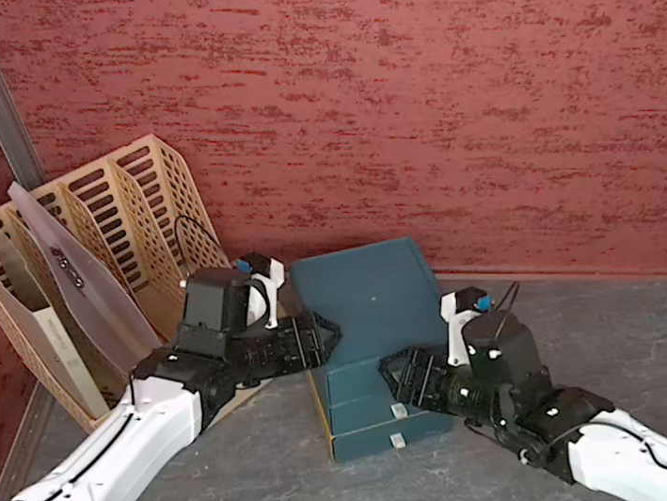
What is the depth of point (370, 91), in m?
0.991
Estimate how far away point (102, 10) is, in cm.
90.3
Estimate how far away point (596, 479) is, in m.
0.600
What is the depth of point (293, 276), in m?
0.924
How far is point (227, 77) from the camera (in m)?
0.971
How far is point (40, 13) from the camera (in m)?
0.903
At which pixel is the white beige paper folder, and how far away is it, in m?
(36, 299), 0.786 m
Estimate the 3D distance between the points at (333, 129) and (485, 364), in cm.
55.2
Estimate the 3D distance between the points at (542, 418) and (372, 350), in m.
0.267
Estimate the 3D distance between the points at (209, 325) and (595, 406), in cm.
37.7
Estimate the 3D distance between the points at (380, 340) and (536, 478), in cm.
33.2
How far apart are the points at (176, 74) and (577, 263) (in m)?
0.754
